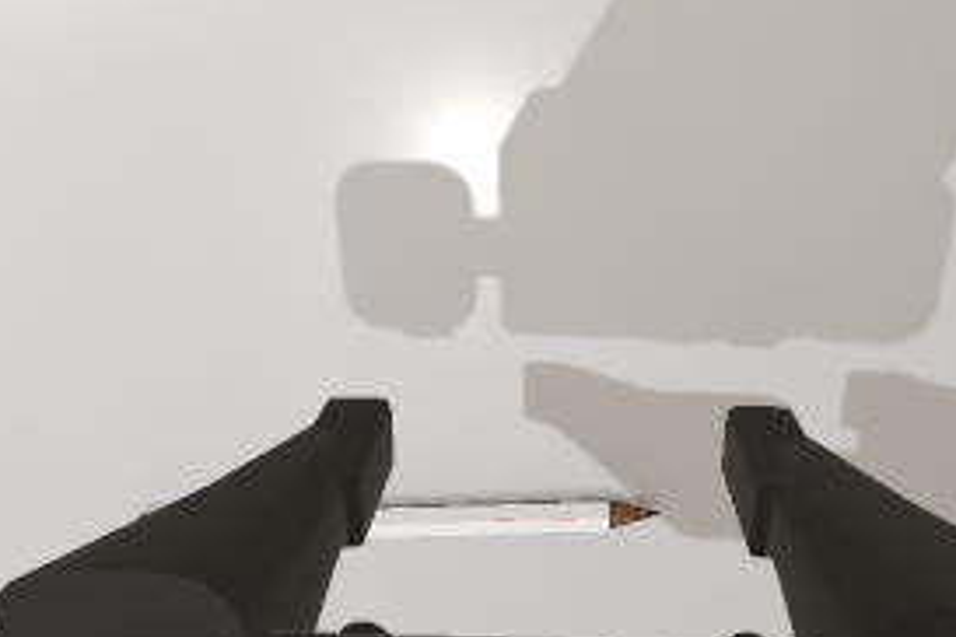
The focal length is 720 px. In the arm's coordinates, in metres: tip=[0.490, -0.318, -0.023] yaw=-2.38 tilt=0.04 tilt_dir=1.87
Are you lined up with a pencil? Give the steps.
Pencil: at (502, 519)
Going straight down, the gripper lands at: (561, 341)
Gap right in the image ≈ -0.012 m
Gap up in the image ≈ -0.042 m
Image right, in the arm's axes = (cos(yaw), sin(yaw)) = (cos(-2.38), sin(-2.38)) = (-0.724, -0.690)
Image up, in the arm's axes = (-sin(yaw), cos(yaw)) = (0.690, -0.724)
Move = gap right · image right + gap up · image up = -0.012 · (-0.724, -0.690) + (-0.042) · (0.690, -0.724) = (-0.020, 0.039) m
Goal = tip + move = (0.490, -0.318) + (-0.020, 0.039) = (0.470, -0.279) m
Length of the move = √((-0.020)² + 0.039²) = 0.044 m
Lined up (within 0.02 m)? 0.044 ≥ 0.02, so no
